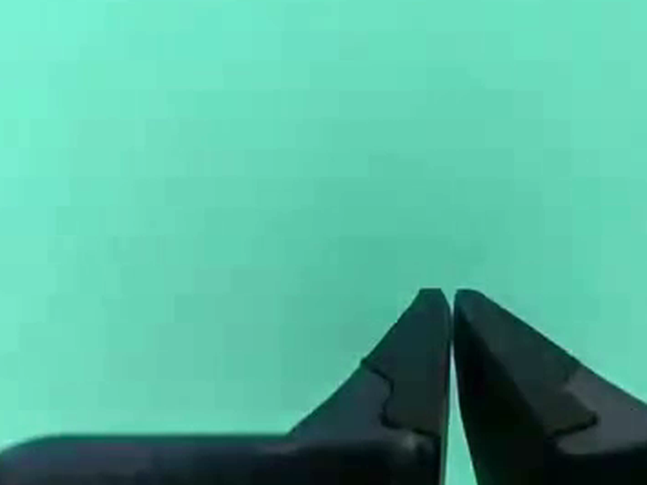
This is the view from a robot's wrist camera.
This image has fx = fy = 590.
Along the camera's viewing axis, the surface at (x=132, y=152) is 12.5 centimetres out.
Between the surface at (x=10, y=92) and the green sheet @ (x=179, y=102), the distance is 3.4 centimetres.
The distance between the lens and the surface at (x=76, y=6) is 12.4 centimetres.
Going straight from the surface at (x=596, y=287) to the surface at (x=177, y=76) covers 9.8 centimetres.
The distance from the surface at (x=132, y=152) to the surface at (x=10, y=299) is 3.9 centimetres.
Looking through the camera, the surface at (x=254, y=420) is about 12.6 centimetres away.
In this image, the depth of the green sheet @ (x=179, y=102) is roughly 12.4 centimetres.
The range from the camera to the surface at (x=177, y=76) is 12.3 centimetres.
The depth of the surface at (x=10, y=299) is 12.9 centimetres.
